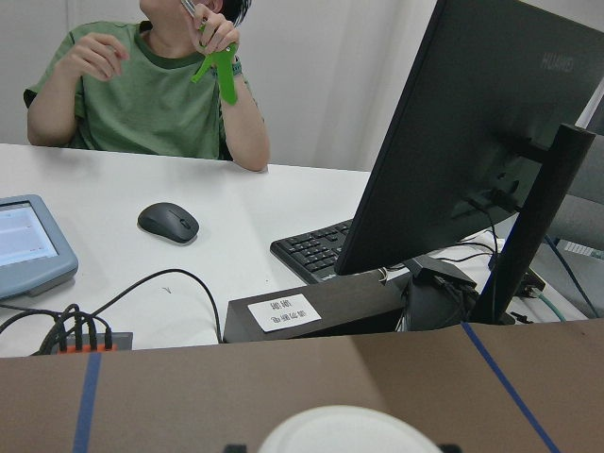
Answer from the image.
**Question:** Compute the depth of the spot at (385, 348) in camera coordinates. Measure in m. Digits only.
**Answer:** 0.465

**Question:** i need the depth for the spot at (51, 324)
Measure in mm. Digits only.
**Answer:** 523

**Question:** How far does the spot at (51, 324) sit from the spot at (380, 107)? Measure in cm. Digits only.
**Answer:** 182.1

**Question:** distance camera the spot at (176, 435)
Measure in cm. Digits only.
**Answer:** 33.6

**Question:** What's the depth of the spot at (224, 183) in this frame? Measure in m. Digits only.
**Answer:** 0.955

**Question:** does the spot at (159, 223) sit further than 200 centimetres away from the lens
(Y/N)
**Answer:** N.

